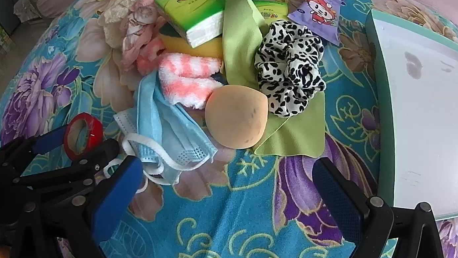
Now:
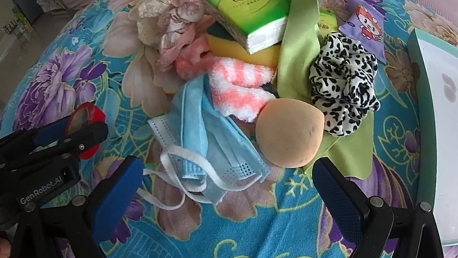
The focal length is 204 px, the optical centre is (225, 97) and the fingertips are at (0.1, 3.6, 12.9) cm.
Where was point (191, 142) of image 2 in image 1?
[144, 129]
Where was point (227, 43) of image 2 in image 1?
[176, 40]
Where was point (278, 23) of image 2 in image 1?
[215, 18]
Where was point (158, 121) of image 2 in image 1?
[121, 115]
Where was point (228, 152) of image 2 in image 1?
[181, 137]
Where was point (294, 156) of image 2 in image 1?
[240, 137]
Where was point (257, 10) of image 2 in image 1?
[196, 8]
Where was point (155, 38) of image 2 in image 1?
[120, 41]
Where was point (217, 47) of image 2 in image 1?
[169, 44]
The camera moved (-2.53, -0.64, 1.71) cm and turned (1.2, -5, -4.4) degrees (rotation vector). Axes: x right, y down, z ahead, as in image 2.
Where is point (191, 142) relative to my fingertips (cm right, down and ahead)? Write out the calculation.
Match in image 1: (144, 129)
Lens distortion: too large to triangulate
Depth ≈ 12.2 cm
Right of the camera = (x − centre x) × depth ÷ focal length = (191 − 225) × 12.2 ÷ 204 = -2.0 cm
Down from the camera = (y − centre y) × depth ÷ focal length = (142 − 97) × 12.2 ÷ 204 = 2.7 cm
From the fingertips = (right, down, depth) − fingertips = (-2.0, 2.7, 12.2) − (0.1, 3.6, 12.9) = (-2.1, -0.9, -0.7) cm
Would closing now pinch that exact spot? maybe
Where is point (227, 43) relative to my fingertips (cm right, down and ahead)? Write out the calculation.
Match in image 1: (176, 40)
Lens distortion: too large to triangulate
Depth ≈ 16.0 cm
Right of the camera = (x − centre x) × depth ÷ focal length = (227 − 225) × 16.0 ÷ 204 = 0.2 cm
Down from the camera = (y − centre y) × depth ÷ focal length = (43 − 97) × 16.0 ÷ 204 = -4.2 cm
From the fingertips = (right, down, depth) − fingertips = (0.2, -4.2, 16.0) − (0.1, 3.6, 12.9) = (0.1, -7.8, 3.1) cm
Would closing now pinch that exact spot? no
